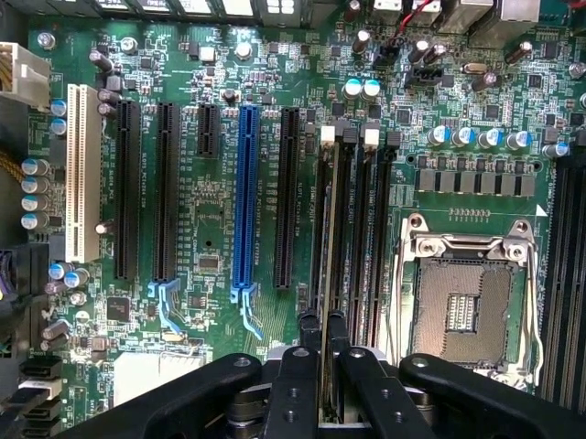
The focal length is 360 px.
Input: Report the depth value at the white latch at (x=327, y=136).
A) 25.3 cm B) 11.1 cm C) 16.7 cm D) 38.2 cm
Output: C) 16.7 cm
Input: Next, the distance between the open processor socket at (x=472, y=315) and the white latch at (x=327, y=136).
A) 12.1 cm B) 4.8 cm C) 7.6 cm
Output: A) 12.1 cm
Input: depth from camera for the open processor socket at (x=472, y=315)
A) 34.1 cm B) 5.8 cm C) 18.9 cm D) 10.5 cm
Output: C) 18.9 cm
